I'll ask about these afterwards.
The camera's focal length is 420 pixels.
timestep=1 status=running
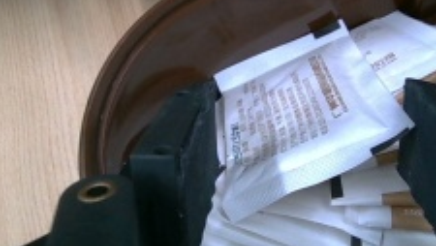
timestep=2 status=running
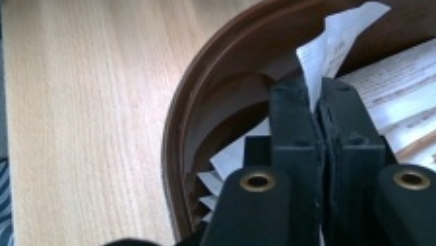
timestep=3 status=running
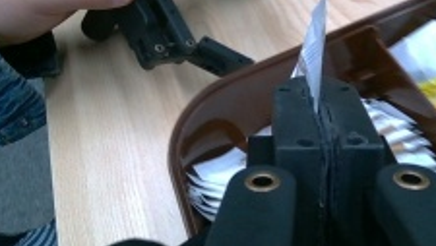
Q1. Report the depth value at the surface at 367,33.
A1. around 22.1 cm

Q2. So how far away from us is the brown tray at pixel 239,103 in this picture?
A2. around 23.2 cm

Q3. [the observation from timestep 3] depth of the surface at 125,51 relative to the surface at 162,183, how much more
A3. around 7.1 cm

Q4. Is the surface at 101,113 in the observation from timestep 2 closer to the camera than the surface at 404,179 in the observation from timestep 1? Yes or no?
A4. no

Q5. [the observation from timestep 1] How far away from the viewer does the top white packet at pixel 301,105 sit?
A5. around 11.9 cm

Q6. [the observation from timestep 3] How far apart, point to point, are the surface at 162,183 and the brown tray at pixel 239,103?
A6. around 7.6 cm

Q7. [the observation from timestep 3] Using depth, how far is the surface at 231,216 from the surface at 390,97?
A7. around 20.0 cm

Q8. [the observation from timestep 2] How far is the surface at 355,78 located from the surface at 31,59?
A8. around 15.6 cm

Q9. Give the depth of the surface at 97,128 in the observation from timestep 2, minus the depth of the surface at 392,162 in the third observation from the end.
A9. 8.5 cm

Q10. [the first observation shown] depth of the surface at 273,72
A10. around 13.8 cm

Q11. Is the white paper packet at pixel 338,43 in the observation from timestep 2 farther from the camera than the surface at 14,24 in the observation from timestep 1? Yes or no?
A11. no

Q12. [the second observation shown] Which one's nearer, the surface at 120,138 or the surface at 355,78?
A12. the surface at 355,78

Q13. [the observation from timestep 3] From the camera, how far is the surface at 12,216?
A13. around 112.0 cm

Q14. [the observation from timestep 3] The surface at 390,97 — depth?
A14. around 23.6 cm

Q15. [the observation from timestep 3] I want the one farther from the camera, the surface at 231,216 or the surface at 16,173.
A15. the surface at 16,173

